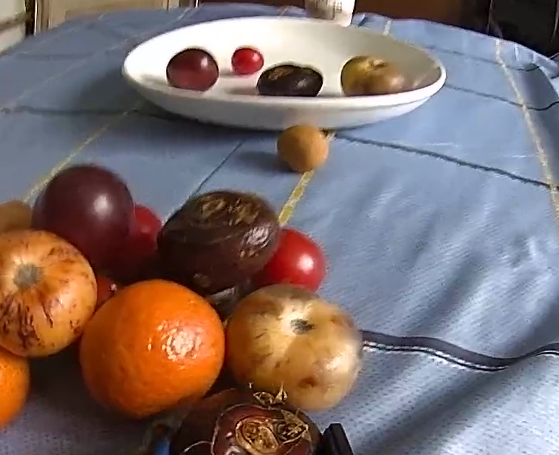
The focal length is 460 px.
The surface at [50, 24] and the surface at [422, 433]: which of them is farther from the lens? the surface at [50, 24]
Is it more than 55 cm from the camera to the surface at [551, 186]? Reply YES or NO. NO
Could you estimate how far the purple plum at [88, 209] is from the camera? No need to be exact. approx. 15 cm
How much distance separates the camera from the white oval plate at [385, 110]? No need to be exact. approx. 28 cm
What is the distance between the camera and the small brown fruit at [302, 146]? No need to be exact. approx. 25 cm
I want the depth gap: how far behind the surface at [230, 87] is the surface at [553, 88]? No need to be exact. approx. 6 cm
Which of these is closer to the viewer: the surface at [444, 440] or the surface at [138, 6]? the surface at [444, 440]
